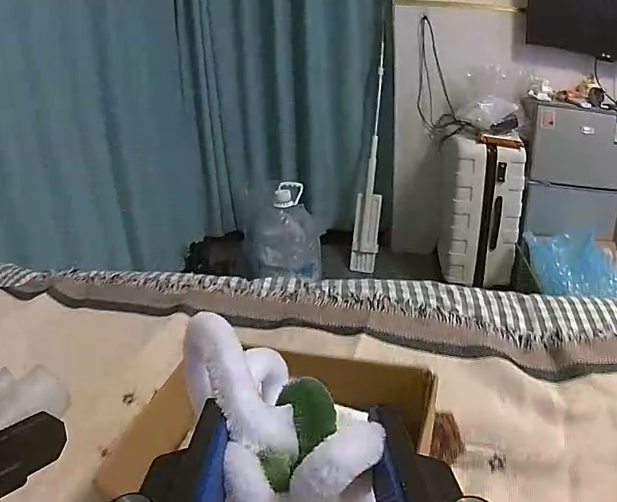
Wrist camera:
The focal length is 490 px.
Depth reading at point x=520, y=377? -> 19.7 inches
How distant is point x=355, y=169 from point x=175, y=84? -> 35.3 inches
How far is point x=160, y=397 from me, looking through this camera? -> 15.2 inches
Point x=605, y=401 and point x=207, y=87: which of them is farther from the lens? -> point x=207, y=87
